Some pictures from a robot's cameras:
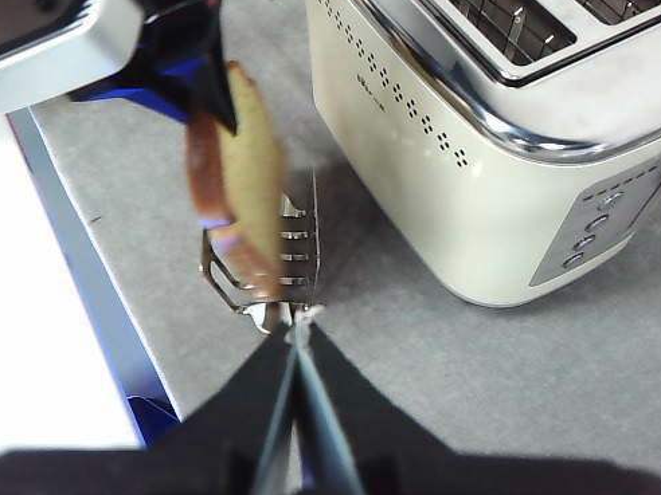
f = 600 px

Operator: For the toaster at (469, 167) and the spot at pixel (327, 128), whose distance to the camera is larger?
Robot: The spot at pixel (327, 128).
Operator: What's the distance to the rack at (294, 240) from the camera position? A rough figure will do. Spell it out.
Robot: Forty-five centimetres.
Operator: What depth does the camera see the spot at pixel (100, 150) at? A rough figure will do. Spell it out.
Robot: Forty-nine centimetres.
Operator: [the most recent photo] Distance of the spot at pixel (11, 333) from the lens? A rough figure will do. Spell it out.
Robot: Forty-one centimetres.
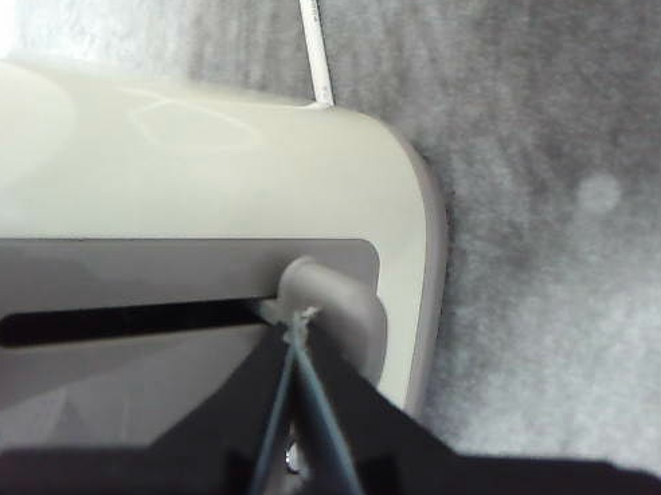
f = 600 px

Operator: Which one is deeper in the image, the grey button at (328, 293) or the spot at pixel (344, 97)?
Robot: The spot at pixel (344, 97).
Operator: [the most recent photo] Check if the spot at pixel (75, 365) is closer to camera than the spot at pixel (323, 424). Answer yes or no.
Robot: No.
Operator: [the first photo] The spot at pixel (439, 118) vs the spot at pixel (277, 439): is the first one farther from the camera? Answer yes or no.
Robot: Yes.
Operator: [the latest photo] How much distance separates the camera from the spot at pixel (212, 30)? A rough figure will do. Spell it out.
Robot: Thirty-one centimetres.
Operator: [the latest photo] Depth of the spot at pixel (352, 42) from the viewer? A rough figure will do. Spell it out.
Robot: Twenty-three centimetres.
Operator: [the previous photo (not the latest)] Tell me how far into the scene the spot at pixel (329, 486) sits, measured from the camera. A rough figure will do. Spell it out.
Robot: Nine centimetres.
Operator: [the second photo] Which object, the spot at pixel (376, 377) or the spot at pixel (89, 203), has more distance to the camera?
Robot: The spot at pixel (376, 377).
